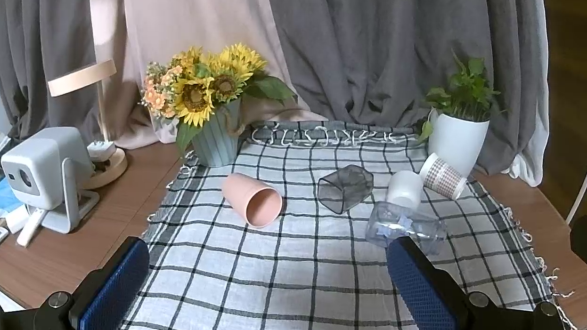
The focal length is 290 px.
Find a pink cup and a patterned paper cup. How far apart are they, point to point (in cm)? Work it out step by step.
Pink cup: pixel (259, 205), depth ≈ 52.5 cm
Patterned paper cup: pixel (440, 177), depth ≈ 50.1 cm
Difference across the image ≈ 35.9 cm
Depth difference = 52.5 − 50.1 = 2.4 cm
Total distance = √(difference across the image² + depth difference²) = √(35.9² + 2.4²) = 36.0 cm
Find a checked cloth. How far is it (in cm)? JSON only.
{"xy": [288, 315], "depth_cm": 33.3}
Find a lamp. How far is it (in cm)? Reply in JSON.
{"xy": [102, 152], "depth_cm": 67.5}
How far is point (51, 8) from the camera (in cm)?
58.2
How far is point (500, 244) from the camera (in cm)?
37.1
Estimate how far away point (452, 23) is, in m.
0.510
